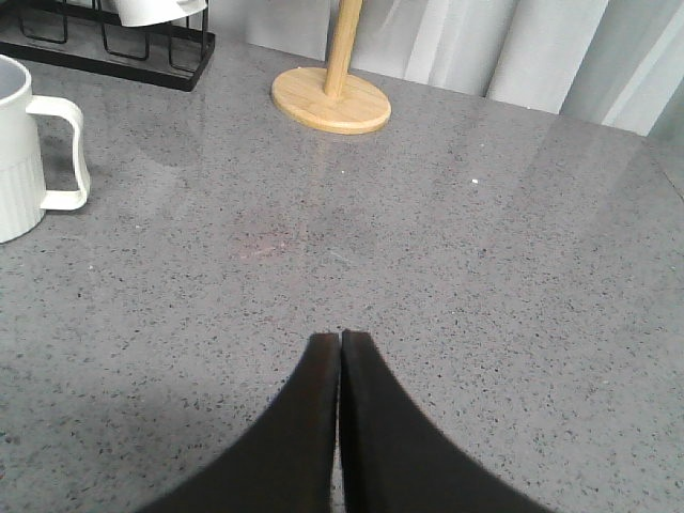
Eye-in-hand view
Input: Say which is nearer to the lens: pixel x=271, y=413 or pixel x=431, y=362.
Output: Pixel x=271, y=413 is nearer.
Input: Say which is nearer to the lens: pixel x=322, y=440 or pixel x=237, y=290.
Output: Pixel x=322, y=440 is nearer.
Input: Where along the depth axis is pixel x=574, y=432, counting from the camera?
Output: The camera is 31.7 centimeters from pixel x=574, y=432.
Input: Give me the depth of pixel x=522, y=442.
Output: About 30.4 centimeters.
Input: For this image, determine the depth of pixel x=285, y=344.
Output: Around 32.1 centimeters.
